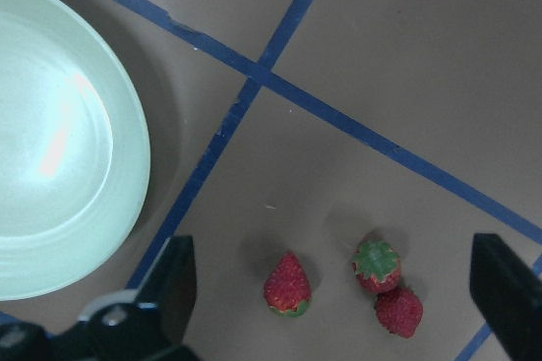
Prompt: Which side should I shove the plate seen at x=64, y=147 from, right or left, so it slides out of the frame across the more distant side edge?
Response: left

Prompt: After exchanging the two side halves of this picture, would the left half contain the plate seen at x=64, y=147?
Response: no

